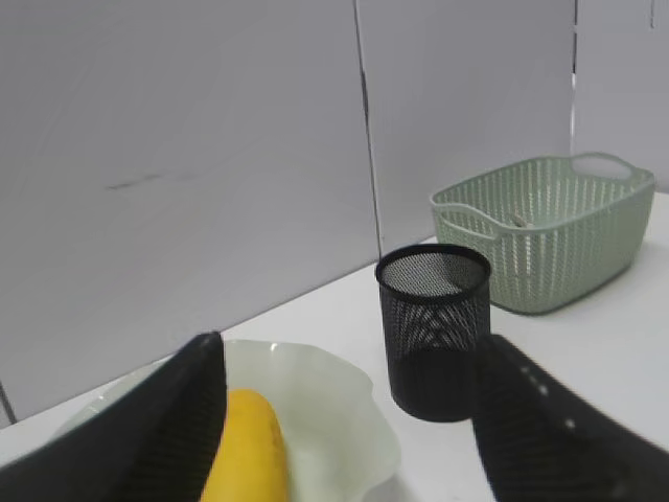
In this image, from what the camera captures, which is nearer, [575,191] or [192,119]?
[192,119]

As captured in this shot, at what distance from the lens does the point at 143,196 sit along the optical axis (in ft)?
1.45

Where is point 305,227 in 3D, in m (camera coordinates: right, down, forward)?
(-0.031, -0.005, 0.546)

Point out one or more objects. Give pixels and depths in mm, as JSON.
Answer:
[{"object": "pen holder", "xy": [431, 331], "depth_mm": 340}, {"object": "plate", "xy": [341, 403], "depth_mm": 333}, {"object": "mango", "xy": [246, 450], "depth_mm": 292}]

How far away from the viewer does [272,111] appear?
490mm

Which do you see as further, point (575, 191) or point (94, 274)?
point (575, 191)

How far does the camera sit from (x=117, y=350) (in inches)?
18.11

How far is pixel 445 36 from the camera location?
0.59 m

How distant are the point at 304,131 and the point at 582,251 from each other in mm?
281

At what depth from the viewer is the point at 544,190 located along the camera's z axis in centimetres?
61.4

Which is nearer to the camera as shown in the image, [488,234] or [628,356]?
[628,356]

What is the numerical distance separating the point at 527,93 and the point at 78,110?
0.56 m

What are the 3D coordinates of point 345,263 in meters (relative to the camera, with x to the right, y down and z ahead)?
(0.013, 0.035, 0.591)

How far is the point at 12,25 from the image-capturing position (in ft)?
1.18

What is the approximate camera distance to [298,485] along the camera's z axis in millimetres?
323

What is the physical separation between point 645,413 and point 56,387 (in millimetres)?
452

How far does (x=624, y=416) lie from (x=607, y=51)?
0.55 meters

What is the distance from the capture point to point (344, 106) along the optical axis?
537mm
